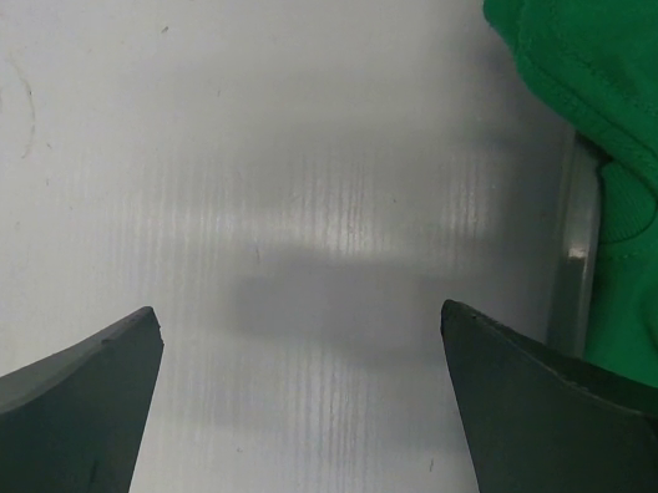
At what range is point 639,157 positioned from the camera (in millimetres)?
108

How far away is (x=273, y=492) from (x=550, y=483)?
14.8 cm

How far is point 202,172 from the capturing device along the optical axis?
0.203 m

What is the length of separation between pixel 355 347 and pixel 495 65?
0.387ft

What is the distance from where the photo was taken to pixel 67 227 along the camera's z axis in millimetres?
213

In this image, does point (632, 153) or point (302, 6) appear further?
point (302, 6)

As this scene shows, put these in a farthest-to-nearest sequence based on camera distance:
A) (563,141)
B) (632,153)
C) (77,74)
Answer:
(77,74)
(563,141)
(632,153)

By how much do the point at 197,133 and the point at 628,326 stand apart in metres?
0.164

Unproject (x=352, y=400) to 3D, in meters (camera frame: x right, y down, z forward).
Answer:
(0.009, 0.062, 0.199)

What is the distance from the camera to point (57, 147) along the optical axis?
8.38 inches

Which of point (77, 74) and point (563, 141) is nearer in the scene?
point (563, 141)

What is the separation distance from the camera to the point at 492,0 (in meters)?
0.126

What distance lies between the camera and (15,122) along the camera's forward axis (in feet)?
0.707

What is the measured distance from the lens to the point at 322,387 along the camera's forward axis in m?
0.201

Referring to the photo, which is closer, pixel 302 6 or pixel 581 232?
pixel 581 232

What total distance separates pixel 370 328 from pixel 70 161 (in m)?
0.148

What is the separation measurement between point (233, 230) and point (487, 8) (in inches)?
4.78

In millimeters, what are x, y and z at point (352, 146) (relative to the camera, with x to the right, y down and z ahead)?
(8, -39, 193)

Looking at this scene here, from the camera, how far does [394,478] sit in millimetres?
199

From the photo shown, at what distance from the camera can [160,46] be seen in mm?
204

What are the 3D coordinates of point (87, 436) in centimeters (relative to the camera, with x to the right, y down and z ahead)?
(-5.0, 3.9, 9.8)

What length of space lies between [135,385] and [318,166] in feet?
0.353

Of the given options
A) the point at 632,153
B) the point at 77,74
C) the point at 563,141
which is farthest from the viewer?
the point at 77,74
